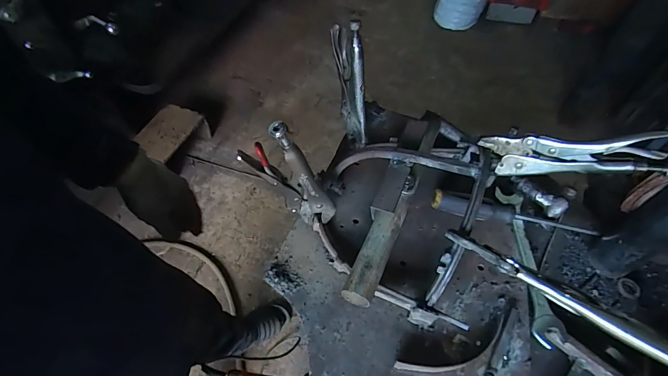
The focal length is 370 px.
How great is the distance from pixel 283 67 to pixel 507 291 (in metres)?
1.866

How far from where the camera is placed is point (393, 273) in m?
0.440

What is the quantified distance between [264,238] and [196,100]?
87.3 centimetres

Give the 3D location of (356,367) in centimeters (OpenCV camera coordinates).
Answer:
(2.2, 18.1, 37.1)

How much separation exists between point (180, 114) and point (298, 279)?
1380mm

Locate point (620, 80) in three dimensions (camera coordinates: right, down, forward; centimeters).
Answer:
(137.6, -51.8, 176.8)

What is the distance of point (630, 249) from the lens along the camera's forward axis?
0.429 metres

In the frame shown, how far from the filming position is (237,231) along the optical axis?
55.48 inches

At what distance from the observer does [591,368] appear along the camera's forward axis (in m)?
0.393

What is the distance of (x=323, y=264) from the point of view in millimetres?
435

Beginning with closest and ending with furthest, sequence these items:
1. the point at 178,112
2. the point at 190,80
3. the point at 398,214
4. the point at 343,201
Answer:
the point at 398,214
the point at 343,201
the point at 178,112
the point at 190,80

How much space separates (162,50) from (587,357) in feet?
6.780

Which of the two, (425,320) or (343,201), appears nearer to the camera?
(425,320)

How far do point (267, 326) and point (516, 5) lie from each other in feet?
7.857

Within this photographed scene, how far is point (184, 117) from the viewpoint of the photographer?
1.561 meters

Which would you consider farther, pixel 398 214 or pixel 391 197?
pixel 398 214

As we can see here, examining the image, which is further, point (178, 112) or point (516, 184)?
point (178, 112)

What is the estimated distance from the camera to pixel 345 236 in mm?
461

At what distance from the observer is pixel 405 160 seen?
16.06 inches

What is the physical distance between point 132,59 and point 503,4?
2.167 metres

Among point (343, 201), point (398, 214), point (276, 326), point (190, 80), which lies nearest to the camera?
point (398, 214)

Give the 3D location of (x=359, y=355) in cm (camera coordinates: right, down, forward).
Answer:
(2.6, 17.2, 37.7)

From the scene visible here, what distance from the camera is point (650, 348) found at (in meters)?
0.263
